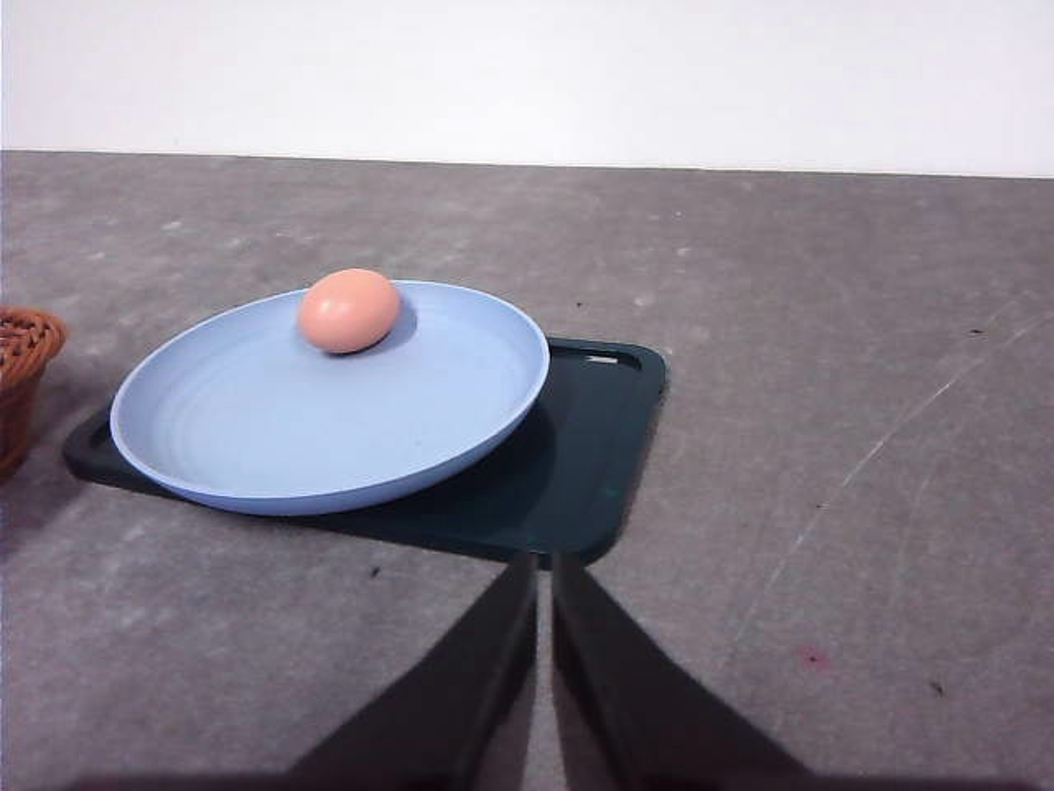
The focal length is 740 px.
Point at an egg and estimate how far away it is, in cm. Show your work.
Position in the image: (351, 312)
Edge pixels: (297, 311), (401, 311)
Span in pixels = 401 - 297 = 104 px
True span ≈ 5.4 cm
Depth = focal length × true span / span in pixels = 740 × 5.4 / 104 = 38.4 cm
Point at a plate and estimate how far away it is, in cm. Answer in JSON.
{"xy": [264, 430], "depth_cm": 35.2}
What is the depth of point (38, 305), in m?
0.502
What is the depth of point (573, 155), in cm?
71.5
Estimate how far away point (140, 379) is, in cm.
35.5
